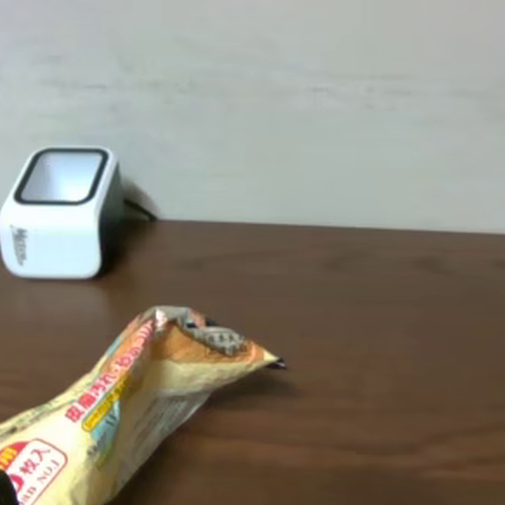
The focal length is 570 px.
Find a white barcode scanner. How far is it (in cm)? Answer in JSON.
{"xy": [66, 193], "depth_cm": 49.5}
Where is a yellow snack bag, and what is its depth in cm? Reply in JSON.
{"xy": [75, 445], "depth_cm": 23.6}
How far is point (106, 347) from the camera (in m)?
0.41
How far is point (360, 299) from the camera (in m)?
0.48
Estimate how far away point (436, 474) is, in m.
0.32
